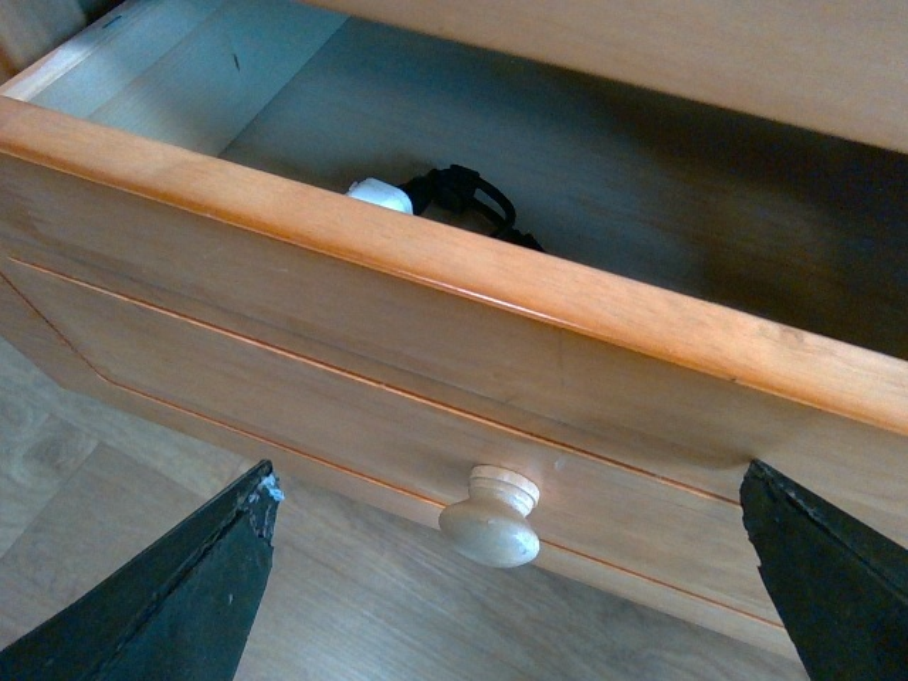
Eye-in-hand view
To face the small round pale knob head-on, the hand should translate 0 cm to the left and 3 cm down.
